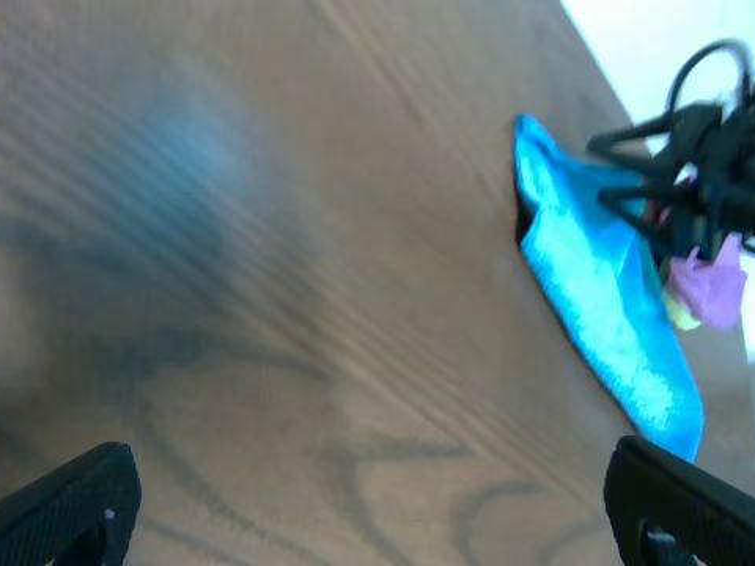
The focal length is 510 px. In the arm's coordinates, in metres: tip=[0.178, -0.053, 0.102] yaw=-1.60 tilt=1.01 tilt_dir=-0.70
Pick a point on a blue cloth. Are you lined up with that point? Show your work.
Blue cloth: at (587, 253)
Where the gripper would land if lowered straight down: (122, 444)
Offset right in the picture ≈ 0.342 m
Offset up in the picture ≈ 0.148 m
Picture right, in the arm's axes = (cos(yaw), sin(yaw)) = (cos(-1.60), sin(-1.60)) = (-0.029, -1.000)
Picture up, in the arm's axes = (-sin(yaw), cos(yaw)) = (1.000, -0.029)
Move = offset right × picture right + offset up × picture up = 0.342 × (-0.029, -1.000) + 0.148 × (1.000, -0.029) = (0.138, -0.346) m
Goal = tip + move = (0.178, -0.053) + (0.138, -0.346) = (0.316, -0.399) m
Distance to move = √(0.138² + (-0.346)²) = 0.373 m
Lined up (within 0.02 m)? 0.373 ≥ 0.02, so no
